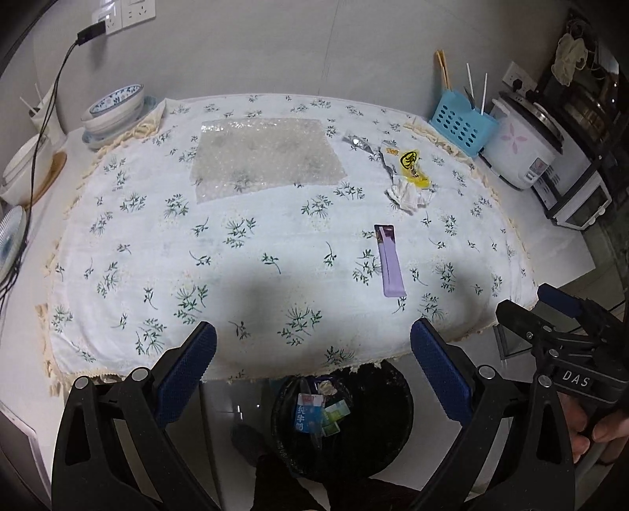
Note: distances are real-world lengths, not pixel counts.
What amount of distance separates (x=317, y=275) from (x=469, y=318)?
0.216m

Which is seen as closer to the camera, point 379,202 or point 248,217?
point 248,217

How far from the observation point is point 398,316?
25.8 centimetres

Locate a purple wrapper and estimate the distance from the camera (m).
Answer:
(389, 261), 0.289 m

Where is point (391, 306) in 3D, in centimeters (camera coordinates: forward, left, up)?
(26.3, -9.1, -5.4)

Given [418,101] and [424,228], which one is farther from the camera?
[418,101]

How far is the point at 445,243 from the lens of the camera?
0.325 m

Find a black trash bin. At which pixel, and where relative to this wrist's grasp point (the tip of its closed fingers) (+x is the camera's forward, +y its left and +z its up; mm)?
[377,397], offset (361, -156, -294)

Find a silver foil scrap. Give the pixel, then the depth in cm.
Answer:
[356, 142], 41.2 cm

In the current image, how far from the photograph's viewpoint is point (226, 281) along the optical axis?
0.809ft

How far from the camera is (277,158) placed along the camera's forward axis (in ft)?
1.150

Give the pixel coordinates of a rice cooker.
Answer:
(527, 149)

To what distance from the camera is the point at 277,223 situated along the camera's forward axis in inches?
11.52

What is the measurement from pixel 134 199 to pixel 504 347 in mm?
1850

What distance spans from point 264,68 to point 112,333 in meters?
0.564

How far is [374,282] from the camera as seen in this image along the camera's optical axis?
0.904 ft

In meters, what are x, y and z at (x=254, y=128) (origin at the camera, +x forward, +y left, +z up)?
(0.384, 0.103, 0.235)

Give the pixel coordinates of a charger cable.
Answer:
[47,118]

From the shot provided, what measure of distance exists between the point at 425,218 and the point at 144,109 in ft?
1.991

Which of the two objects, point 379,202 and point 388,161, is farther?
point 388,161

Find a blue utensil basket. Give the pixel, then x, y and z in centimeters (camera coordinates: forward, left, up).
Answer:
(462, 126), at (44.1, -36.7, 32.3)

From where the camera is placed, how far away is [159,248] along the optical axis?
0.250 metres

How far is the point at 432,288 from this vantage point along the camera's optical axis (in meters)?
0.283
